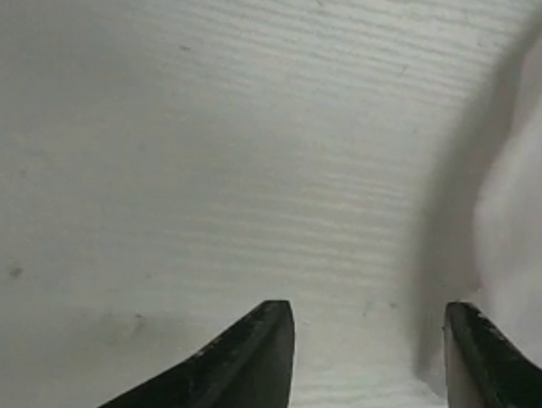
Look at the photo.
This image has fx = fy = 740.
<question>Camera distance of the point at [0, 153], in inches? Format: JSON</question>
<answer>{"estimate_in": 7.4}</answer>
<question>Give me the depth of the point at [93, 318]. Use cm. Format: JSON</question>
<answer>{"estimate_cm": 19.5}</answer>
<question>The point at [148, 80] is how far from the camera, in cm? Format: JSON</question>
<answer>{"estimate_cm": 19.3}</answer>
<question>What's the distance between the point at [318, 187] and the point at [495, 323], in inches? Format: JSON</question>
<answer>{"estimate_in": 2.9}</answer>
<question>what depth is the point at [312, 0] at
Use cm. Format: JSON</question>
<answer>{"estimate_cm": 20.1}</answer>
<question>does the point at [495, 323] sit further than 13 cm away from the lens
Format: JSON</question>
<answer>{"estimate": true}</answer>
